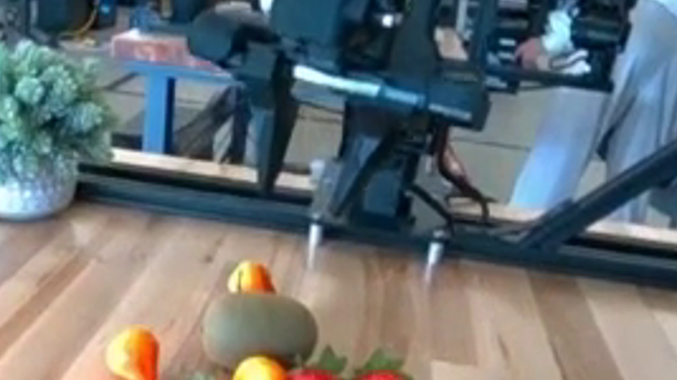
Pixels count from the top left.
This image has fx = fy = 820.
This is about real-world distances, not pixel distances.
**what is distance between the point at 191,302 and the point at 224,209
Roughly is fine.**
approximately 19 centimetres

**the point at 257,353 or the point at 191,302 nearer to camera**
the point at 257,353

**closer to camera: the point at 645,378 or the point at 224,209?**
the point at 645,378

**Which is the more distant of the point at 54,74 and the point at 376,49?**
the point at 54,74

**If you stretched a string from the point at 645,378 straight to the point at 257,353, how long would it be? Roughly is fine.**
approximately 29 centimetres

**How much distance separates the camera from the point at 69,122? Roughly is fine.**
approximately 68 centimetres

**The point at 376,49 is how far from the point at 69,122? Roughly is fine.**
approximately 31 centimetres

